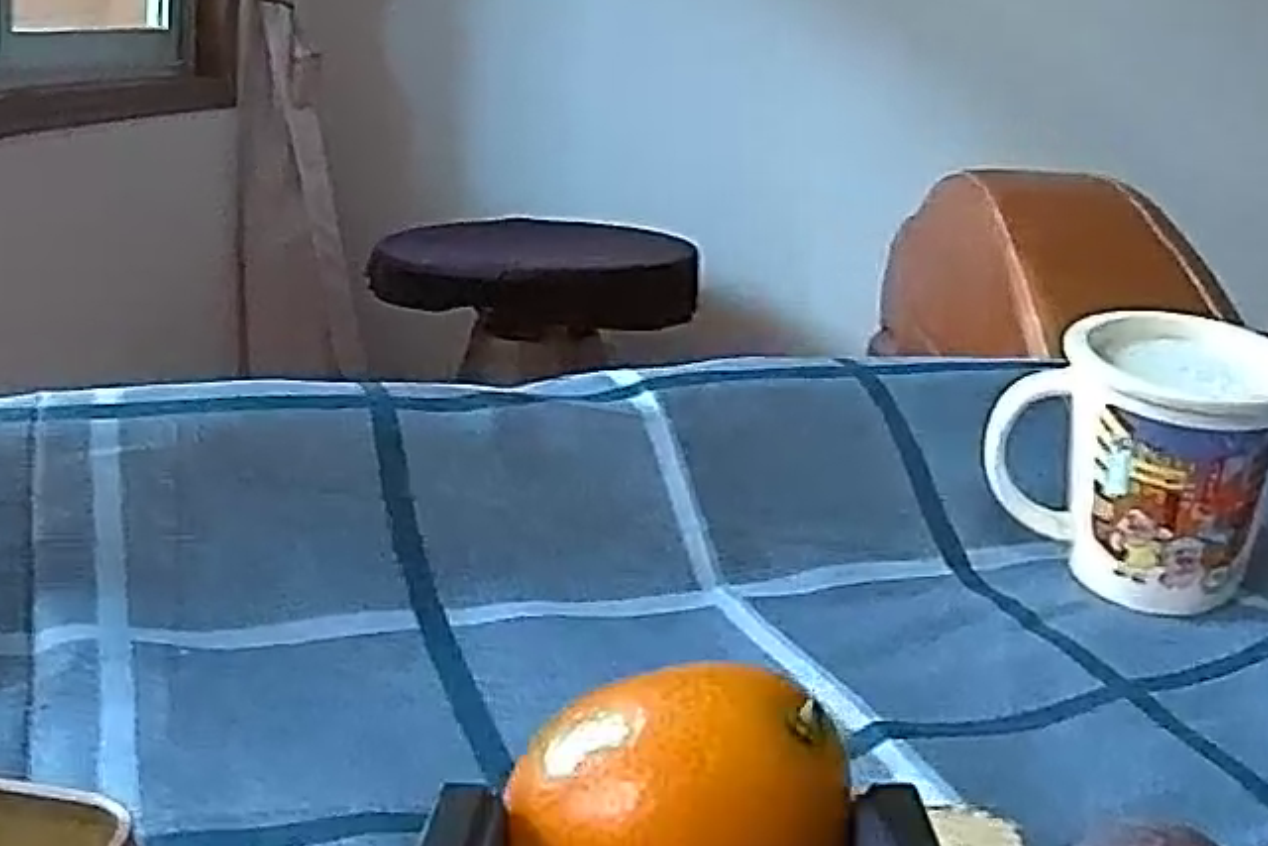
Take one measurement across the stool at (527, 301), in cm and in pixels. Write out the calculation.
Real span ≈ 57.1 cm
Edge pixels: (381, 301), (696, 301)
Apparent span = 696 - 381 = 315 px
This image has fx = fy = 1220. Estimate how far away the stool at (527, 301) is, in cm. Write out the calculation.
Distance = focal length * real span / apparent span = 1220 * 57.1 / 315 = 221.1 cm
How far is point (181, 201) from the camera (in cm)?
215.0
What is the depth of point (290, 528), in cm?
40.9
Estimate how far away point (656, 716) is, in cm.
11.6
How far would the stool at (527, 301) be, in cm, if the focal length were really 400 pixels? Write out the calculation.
Distance = focal length * real span / apparent span = 400 * 57.1 / 315 = 72.5 cm
